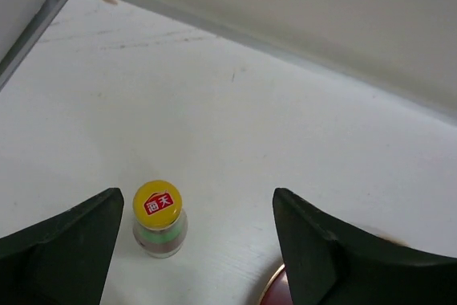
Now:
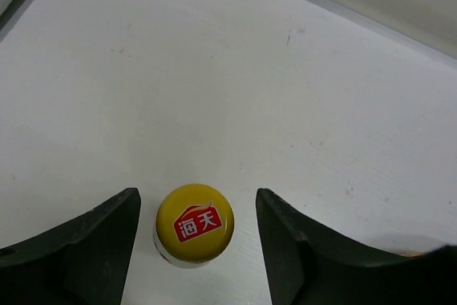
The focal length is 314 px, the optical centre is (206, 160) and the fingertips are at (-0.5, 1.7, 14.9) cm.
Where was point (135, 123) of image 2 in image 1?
[113, 151]
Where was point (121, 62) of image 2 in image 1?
[98, 103]
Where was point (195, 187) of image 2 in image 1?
[156, 182]
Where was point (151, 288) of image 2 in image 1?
[134, 282]
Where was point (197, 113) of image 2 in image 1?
[164, 140]
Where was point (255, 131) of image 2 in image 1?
[211, 149]
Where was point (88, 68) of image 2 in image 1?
[71, 110]
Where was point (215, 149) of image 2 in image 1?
[180, 167]
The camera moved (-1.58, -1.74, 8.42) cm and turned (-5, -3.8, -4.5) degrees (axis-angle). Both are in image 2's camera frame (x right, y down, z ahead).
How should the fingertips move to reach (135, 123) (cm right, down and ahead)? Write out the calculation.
In image 1: (113, 151)
Lens distortion: small
Without the rotation = (113, 151) rotated by (5, 3.8, 4.5) degrees = (137, 117)
Shift in y = 117 - 123 = -6 px, too small to triangulate
Estimated depth ≈ 33.7 cm
Right of the camera = (x - centre x) * depth / focal length = (135 - 206) * 33.7 / 314 = -7.6 cm
Down from the camera = (y - centre y) * depth / focal length = (123 - 160) * 33.7 / 314 = -4.0 cm
Offset = (right, down, depth) - fingertips = (-7.6, -4.0, 33.7) - (-0.5, 1.7, 14.9) = (-7.1, -5.7, 18.8) cm
If I closed now, would that point be between the fingertips? no
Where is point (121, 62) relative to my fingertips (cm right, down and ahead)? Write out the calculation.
In image 1: (98, 103)
Lens distortion: small
Without the rotation = (98, 103) rotated by (5, 3.8, 4.5) degrees = (125, 68)
Shift in y = 68 - 62 = 6 px, too small to triangulate
Estimated depth ≈ 35.4 cm
Right of the camera ≈ -9.7 cm
Down from the camera ≈ -11.2 cm
Offset = (right, down, depth) - fingertips = (-9.7, -11.2, 35.4) - (-0.5, 1.7, 14.9) = (-9.2, -12.9, 20.5) cm
If I closed now, would that point be between the fingertips? no
